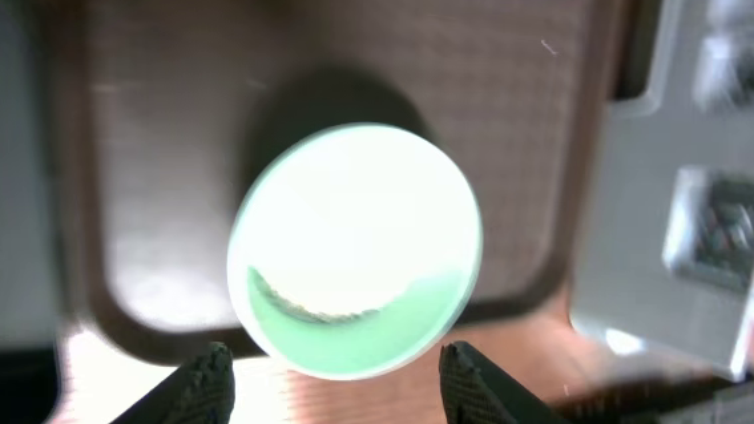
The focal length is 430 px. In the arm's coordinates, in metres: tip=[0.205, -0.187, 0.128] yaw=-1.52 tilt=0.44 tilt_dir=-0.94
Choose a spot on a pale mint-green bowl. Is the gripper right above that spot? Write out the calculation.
Pale mint-green bowl: pixel (361, 162)
Where the gripper would land: (247, 242)
Gap right in the image ≈ 0.066 m
Gap up in the image ≈ 0.029 m
Image right, in the arm's axes = (cos(yaw), sin(yaw)) = (cos(-1.52), sin(-1.52)) = (0.051, -0.999)
Image up, in the arm's axes = (-sin(yaw), cos(yaw)) = (0.999, 0.051)
Move = gap right * image right + gap up * image up = 0.066 * (0.051, -0.999) + 0.029 * (0.999, 0.051) = (0.032, -0.064) m
Goal = tip + move = (0.205, -0.187) + (0.032, -0.064) = (0.237, -0.251) m
Length of the move = sqrt(0.032^2 + (-0.064)^2) = 0.072 m
Lined up (within 0.02 m)? 0.072 >= 0.02, so no
